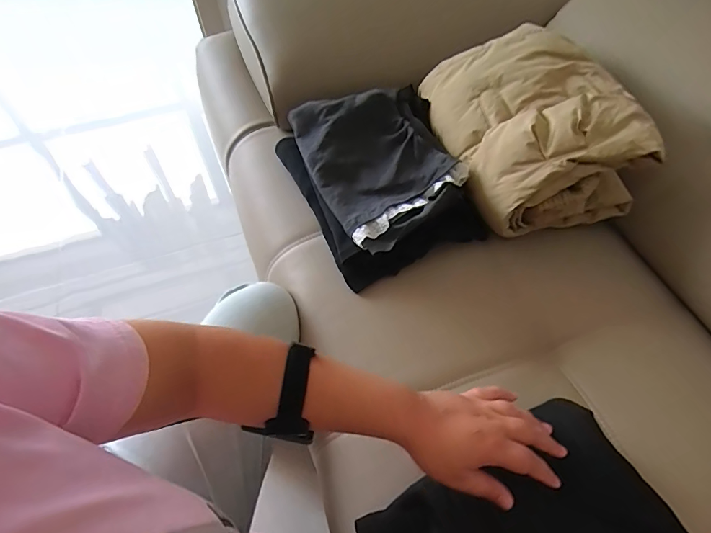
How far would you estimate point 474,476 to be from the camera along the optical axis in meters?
0.37

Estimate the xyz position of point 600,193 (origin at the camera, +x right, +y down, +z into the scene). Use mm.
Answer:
(346, -103, 595)

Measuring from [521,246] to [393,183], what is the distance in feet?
0.66

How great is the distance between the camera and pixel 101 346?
25.4 cm

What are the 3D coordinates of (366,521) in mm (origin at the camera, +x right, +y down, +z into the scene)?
(11, 249, 411)

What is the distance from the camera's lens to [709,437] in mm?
502

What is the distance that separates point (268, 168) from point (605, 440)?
24.69 inches

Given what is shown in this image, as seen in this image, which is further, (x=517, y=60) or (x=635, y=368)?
(x=517, y=60)

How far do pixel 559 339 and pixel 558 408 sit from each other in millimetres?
128

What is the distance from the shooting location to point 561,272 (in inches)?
23.08

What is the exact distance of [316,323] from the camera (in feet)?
1.78

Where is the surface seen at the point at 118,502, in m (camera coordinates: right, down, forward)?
(-0.110, 0.110, 0.196)

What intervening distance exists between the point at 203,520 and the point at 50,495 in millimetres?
79

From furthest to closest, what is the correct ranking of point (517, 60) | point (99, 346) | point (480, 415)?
point (517, 60), point (480, 415), point (99, 346)

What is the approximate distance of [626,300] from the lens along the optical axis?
58.9cm

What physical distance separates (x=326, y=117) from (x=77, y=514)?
554 mm

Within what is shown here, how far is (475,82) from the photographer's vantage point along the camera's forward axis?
24.37 inches

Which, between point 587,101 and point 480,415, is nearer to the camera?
point 480,415

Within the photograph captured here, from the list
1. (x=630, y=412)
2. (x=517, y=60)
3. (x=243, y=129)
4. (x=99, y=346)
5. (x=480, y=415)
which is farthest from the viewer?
(x=243, y=129)

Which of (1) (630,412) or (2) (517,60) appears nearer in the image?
(1) (630,412)

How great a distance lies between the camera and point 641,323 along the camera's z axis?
57.1 cm

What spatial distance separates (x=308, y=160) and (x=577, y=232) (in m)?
0.41

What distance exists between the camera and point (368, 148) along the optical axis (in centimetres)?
61.7
